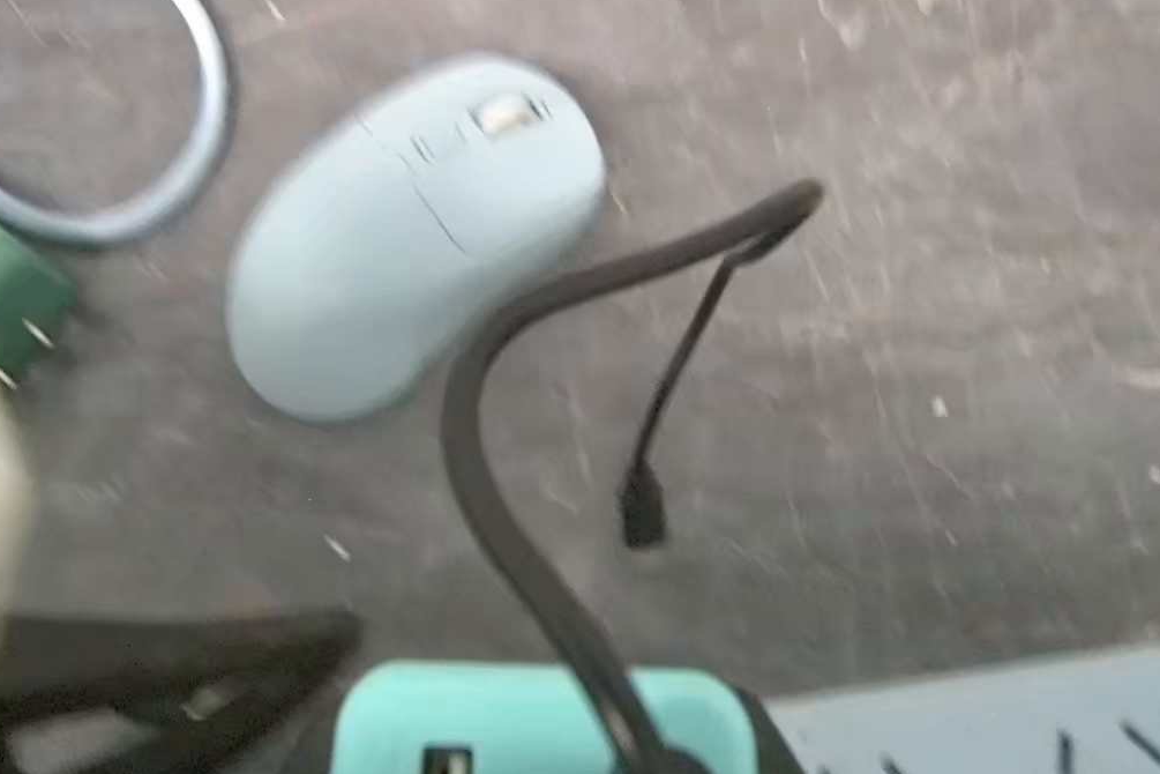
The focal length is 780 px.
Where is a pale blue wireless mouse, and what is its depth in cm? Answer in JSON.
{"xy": [438, 202], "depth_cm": 18.9}
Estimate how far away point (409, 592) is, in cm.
18.7
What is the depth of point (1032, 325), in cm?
19.3
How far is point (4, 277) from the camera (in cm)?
20.6
